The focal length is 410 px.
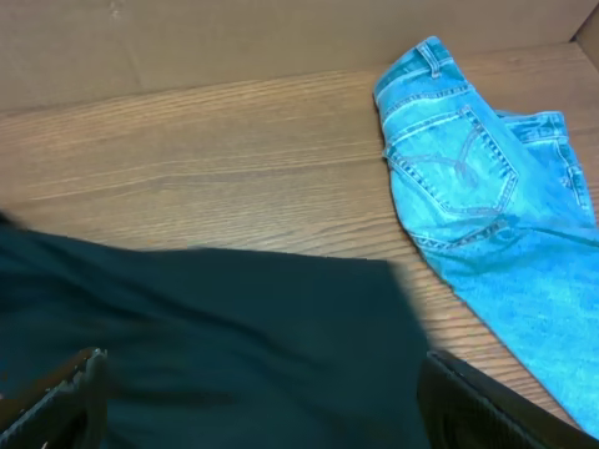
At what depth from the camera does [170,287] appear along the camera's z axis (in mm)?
438

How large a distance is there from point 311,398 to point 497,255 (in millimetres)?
238

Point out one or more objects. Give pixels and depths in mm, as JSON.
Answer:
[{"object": "cardboard wall", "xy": [181, 51], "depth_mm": 526}]

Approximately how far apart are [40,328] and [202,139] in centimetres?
30.0

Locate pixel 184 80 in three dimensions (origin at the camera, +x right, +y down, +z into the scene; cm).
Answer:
(-16.7, -20.8, 56.9)

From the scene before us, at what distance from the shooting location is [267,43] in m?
0.54

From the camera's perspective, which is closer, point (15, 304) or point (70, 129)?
point (15, 304)

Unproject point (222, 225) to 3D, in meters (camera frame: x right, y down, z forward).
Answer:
(-0.093, 0.001, 0.482)

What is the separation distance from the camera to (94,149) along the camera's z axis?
0.52 metres

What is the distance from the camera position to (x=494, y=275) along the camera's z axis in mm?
450

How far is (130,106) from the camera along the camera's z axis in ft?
1.84

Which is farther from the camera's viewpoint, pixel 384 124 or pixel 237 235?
pixel 384 124

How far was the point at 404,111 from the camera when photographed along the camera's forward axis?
52.1 cm

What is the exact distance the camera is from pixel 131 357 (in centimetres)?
40.1

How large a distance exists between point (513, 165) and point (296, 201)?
0.27m

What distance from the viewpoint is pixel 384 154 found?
20.55 inches

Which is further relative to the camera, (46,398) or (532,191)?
(532,191)

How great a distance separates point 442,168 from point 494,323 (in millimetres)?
185
